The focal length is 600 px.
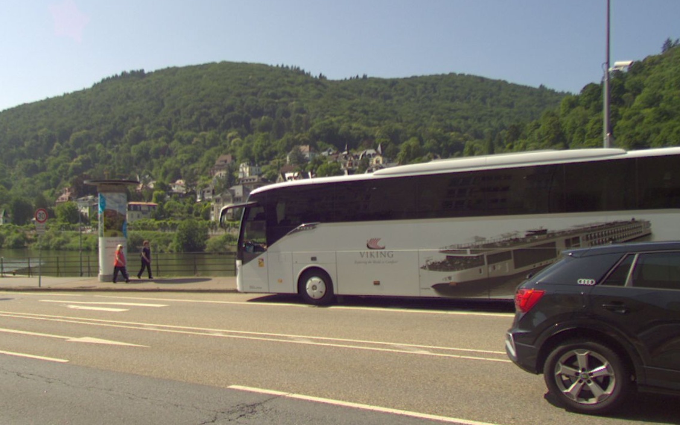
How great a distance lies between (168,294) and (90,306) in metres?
4.02

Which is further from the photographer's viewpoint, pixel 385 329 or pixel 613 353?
pixel 385 329

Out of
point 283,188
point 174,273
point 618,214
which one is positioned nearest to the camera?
point 618,214

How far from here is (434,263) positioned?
50.9ft

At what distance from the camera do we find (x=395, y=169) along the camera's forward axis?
16014 mm

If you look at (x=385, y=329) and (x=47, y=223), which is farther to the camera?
(x=47, y=223)

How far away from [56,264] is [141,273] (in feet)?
19.7

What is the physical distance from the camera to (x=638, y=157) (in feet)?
45.7

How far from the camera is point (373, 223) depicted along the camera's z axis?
16107 mm

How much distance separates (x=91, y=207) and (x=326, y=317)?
20.1 metres

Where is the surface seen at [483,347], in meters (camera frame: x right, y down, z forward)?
(2.13, 2.00, 9.52)

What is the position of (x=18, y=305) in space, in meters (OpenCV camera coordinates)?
(-9.99, 2.81, 17.41)

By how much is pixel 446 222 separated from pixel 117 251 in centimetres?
1446

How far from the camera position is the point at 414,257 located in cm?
1568

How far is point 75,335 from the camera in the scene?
10.5 m

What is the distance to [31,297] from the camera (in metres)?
21.0

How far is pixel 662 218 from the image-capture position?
538 inches

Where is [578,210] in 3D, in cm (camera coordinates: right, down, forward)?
(514, 0, 1427)

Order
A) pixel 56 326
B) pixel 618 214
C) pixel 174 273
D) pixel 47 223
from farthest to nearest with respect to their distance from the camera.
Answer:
pixel 174 273 → pixel 47 223 → pixel 618 214 → pixel 56 326

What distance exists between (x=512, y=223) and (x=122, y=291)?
14111 mm

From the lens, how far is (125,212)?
25.0 meters

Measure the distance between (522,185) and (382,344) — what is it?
668 centimetres

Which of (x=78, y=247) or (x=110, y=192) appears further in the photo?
(x=78, y=247)
